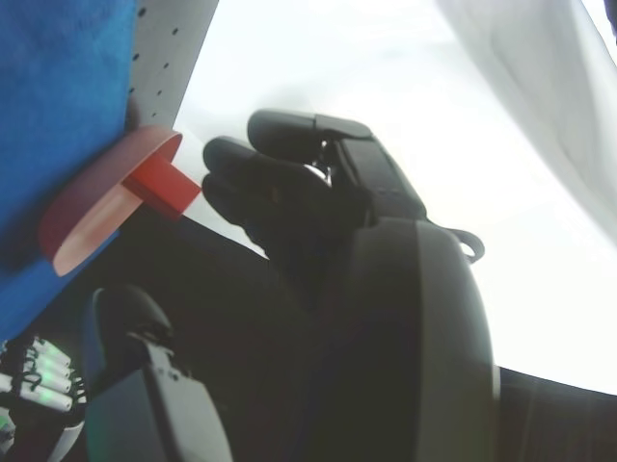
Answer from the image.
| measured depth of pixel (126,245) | 490 mm |
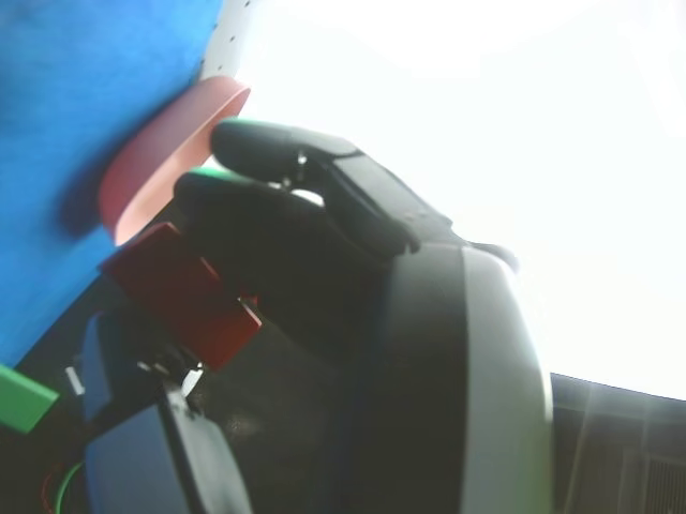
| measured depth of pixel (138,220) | 278 mm |
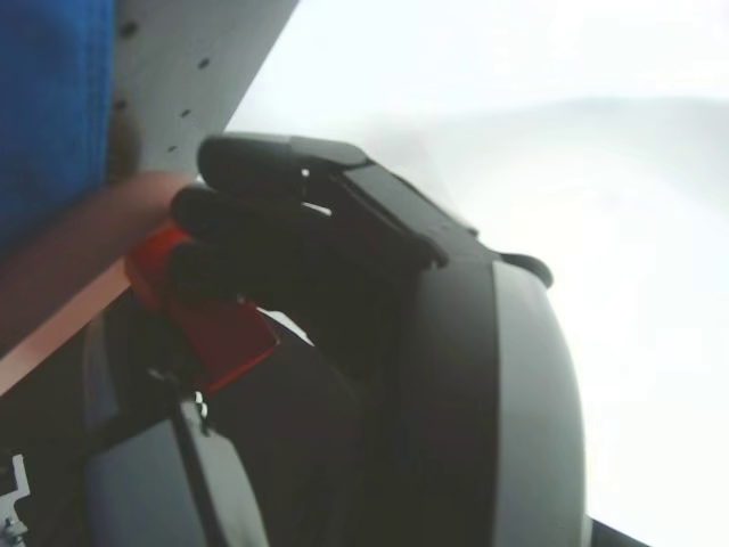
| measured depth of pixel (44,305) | 101 mm |
